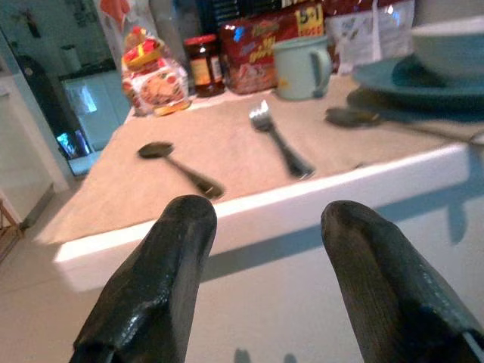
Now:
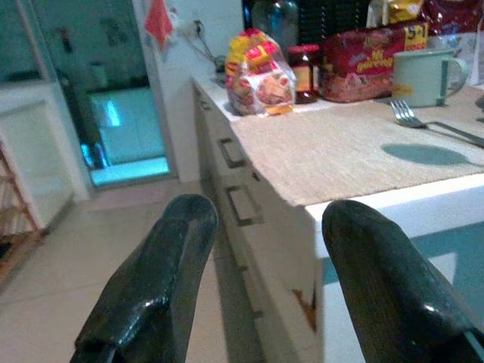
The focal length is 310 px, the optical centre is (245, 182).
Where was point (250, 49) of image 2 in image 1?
[130, 50]
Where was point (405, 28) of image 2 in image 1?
[297, 12]
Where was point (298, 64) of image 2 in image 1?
[195, 57]
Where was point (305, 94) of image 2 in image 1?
[209, 87]
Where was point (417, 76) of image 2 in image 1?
[290, 68]
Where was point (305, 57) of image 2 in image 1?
[202, 49]
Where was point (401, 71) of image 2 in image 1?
[277, 64]
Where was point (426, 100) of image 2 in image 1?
[302, 92]
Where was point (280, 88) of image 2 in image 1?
[169, 87]
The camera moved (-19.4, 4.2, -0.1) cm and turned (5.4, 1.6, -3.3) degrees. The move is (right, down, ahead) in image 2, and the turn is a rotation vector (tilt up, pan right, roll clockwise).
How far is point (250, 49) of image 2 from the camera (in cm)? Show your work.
Match in image 1: (130, 50)
Lens distortion: small
Without the rotation = (130, 50) rotated by (-5.4, -1.6, 3.3) degrees = (131, 76)
Shift in x = 131 - 250 = -119 px
Pixels from centre = 131 - 245 = -114 px
Depth = (focal length · move right - pixels from centre · move ahead) / shift = (310 · (-19.4) - (-114) · (-0.1)) / (-119) = (-6014 - 11.4) / (-119) = -6025.4 / (-119) = 50.6 cm
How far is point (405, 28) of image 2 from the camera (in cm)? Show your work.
Match in image 1: (297, 12)
Lens distortion: small
Without the rotation = (297, 12) rotated by (-5.4, -1.6, 3.3) degrees = (294, 52)
Shift in x = 294 - 405 = -111 px
Pixels from centre = 294 - 245 = 49 px
Depth = (focal length · move right - pixels from centre · move ahead) / shift = (310 · (-19.4) - 49 · (-0.1)) / (-111) = (-6014 - (-4.9)) / (-111) = -6009.1 / (-111) = 54.1 cm
